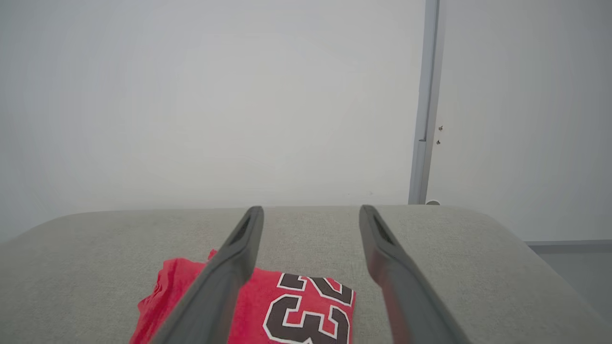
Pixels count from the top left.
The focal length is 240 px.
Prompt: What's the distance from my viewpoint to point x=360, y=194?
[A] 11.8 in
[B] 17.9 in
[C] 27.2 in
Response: C

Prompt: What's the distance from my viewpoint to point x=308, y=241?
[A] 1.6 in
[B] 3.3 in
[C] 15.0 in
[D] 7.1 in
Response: C

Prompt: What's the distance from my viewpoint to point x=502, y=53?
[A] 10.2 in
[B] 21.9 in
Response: B

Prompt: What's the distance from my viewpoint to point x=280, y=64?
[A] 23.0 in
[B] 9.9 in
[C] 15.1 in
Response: A

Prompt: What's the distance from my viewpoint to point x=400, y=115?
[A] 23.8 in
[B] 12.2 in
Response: A

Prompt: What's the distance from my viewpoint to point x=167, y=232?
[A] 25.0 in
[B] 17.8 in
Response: B

